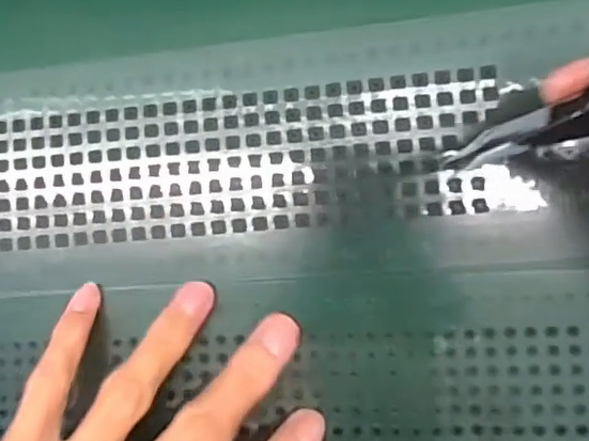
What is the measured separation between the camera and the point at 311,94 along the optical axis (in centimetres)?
20.2

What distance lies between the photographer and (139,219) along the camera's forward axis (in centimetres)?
20.7

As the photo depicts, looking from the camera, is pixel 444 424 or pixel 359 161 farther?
pixel 444 424

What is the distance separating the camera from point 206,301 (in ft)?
0.656

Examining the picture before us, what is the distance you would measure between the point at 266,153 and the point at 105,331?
0.084 meters

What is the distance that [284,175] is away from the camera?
20.4 cm

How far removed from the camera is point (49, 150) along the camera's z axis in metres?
0.207

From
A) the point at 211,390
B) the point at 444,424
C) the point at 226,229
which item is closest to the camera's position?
the point at 211,390

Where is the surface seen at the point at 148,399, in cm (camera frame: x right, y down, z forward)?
(-4.4, 5.2, 17.9)

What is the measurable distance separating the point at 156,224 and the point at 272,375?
0.063 metres

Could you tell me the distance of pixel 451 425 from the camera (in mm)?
226

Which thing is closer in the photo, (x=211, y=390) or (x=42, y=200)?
(x=211, y=390)

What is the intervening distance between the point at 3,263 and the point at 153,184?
0.202ft

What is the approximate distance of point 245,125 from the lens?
204 millimetres

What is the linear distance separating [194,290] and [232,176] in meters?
0.040

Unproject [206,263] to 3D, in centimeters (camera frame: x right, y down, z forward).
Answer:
(-3.0, 1.4, 20.5)

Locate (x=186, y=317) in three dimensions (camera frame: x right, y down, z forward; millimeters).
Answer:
(-35, 30, 194)

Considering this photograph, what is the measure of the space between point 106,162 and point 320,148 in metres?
0.075

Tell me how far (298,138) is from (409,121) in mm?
36

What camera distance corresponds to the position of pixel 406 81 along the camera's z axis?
20.1cm

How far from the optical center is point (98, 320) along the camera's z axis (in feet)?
0.688

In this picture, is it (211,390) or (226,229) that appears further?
(226,229)

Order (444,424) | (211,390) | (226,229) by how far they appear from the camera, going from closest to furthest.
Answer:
(211,390)
(226,229)
(444,424)
